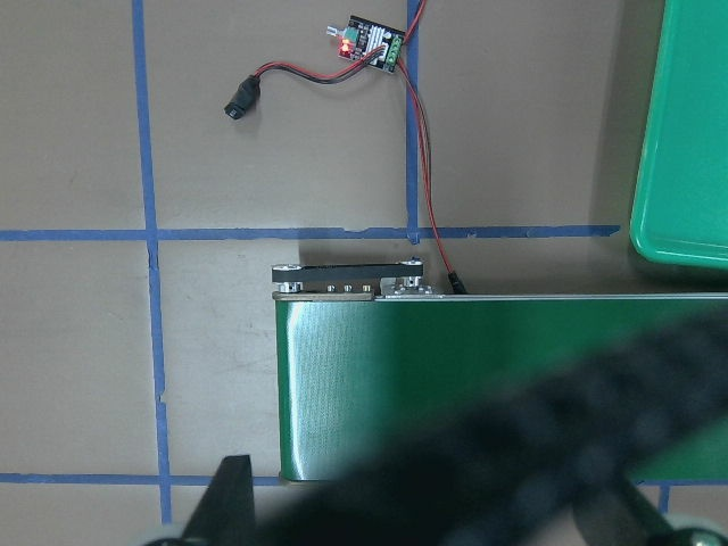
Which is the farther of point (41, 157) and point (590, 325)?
point (41, 157)

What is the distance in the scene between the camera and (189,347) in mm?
497

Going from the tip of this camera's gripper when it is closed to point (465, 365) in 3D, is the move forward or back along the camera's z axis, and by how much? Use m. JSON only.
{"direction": "forward", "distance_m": 0.256}

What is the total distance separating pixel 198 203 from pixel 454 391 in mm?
280

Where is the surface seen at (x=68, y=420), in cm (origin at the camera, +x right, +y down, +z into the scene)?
(-28.8, 14.0, 50.8)

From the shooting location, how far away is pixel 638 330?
411 mm

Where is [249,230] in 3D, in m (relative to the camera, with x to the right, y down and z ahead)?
(-0.107, -0.041, 0.482)

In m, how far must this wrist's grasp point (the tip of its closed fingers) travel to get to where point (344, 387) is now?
0.264

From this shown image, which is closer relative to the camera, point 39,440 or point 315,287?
point 315,287

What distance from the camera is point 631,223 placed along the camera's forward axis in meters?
0.452

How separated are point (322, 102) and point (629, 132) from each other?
0.272m

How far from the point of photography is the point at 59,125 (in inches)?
18.67

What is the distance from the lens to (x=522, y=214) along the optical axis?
0.475m

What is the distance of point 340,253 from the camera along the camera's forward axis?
48.3cm

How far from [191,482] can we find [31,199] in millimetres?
306

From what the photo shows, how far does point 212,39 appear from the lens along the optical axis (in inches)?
18.16

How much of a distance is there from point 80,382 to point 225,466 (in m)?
0.438

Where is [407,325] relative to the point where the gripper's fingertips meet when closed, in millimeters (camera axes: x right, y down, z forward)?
(19, -17, 254)

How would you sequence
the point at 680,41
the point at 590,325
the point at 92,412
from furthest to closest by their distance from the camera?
the point at 92,412 > the point at 680,41 > the point at 590,325

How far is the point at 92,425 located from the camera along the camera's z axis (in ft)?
1.669

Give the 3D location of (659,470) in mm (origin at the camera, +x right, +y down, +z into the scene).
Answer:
(235, 157, 423)

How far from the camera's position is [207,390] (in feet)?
1.648

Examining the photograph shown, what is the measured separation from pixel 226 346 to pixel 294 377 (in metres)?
0.106

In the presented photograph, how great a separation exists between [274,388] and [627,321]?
0.312 meters

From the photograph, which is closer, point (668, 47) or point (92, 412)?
point (668, 47)

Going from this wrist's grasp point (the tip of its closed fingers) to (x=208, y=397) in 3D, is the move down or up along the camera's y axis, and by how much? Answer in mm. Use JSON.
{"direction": "down", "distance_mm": 59}

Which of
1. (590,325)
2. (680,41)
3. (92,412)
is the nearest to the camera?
(590,325)
